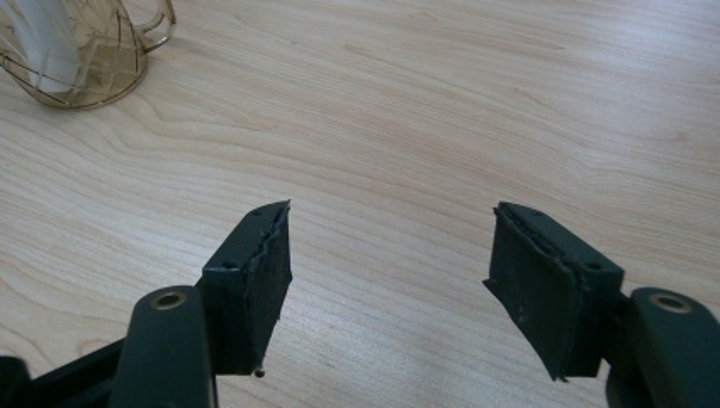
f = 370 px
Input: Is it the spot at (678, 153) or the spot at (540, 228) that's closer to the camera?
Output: the spot at (540, 228)
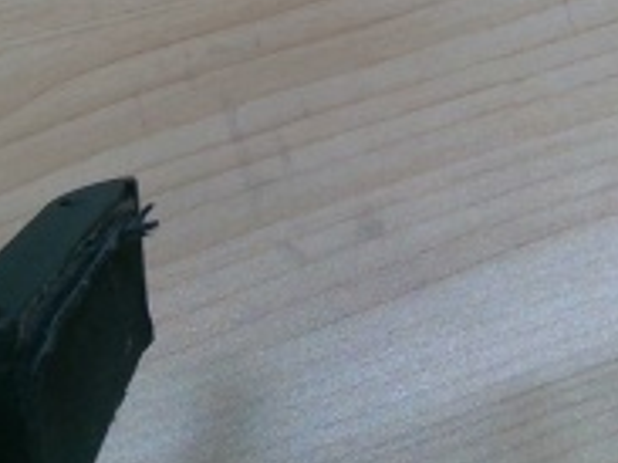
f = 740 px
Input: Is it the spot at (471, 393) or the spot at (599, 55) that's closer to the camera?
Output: the spot at (471, 393)
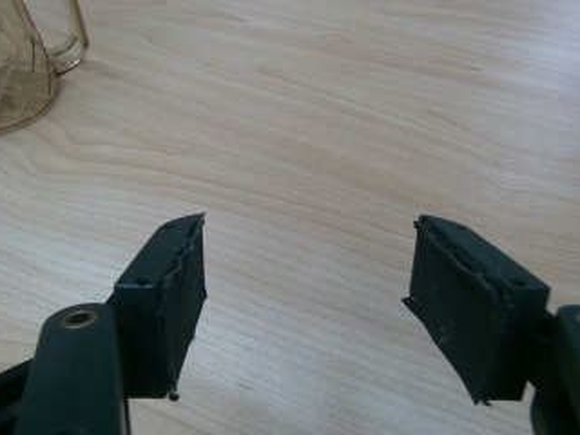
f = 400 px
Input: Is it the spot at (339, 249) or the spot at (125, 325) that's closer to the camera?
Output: the spot at (125, 325)
